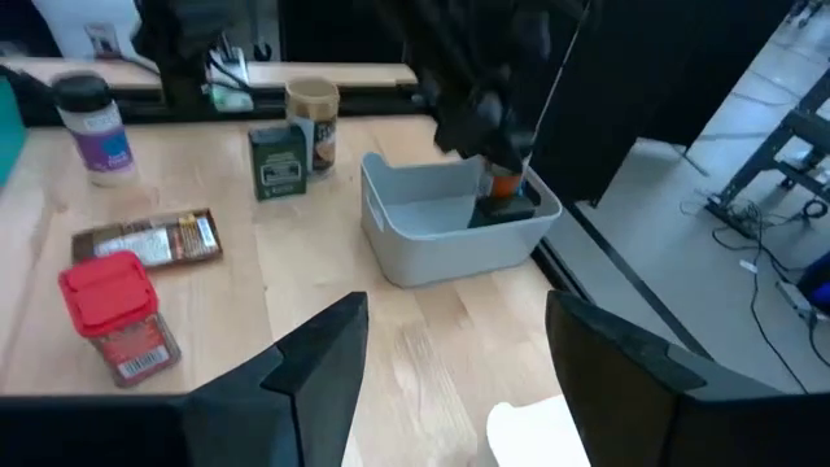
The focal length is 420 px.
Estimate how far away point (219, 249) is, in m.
0.413
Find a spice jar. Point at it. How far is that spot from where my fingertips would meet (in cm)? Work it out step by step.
Where the fingertips would meet: at (458, 307), depth ≈ 10.9 cm
Spice jar: at (108, 289), depth ≈ 28.4 cm
Ahead = object depth − fingertip depth = 28.4 − 10.9 = 17.5 cm
Right of the fingertips ≈ -22.2 cm
Down from the fingertips ≈ 1.8 cm
Total distance = √(ahead² + right² + down²) = √(17.5² + (-22.2)² + 1.8²) = 28.3 cm
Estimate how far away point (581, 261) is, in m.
1.773
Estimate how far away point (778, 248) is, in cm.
213.1
